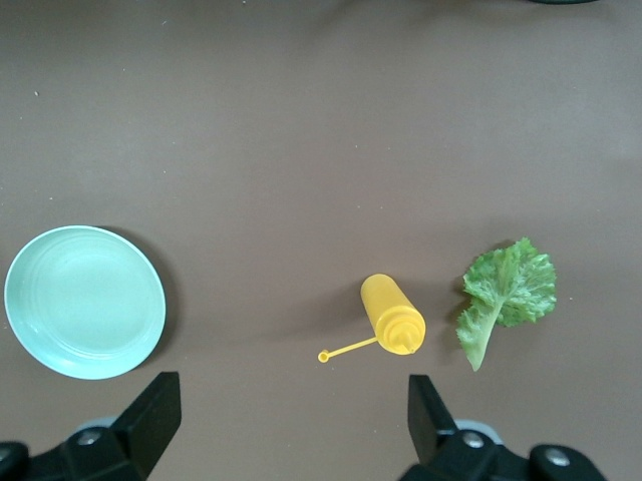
Checking the green lettuce leaf at <506, 291> against the yellow squeeze bottle at <393, 315>, the one with less depth is the yellow squeeze bottle.
The distance from point <609, 324> to the green lettuce leaf at <506, 291> is 164 millimeters.
From where the picture was taken, the mint-green plate at <85, 301> is about 500 millimeters away.
The Euclidean distance from the yellow squeeze bottle at <393, 315> to the mint-green plate at <85, 301> measures 398 millimeters.
Relative to the camera, point <73, 306> sits at a depth of 501 millimeters.
Subtracting the depth of point <375, 319> from that of point <287, 225> gives 106 millimeters.
From the viewpoint of this photo, point <395, 407> is 531 millimeters away.
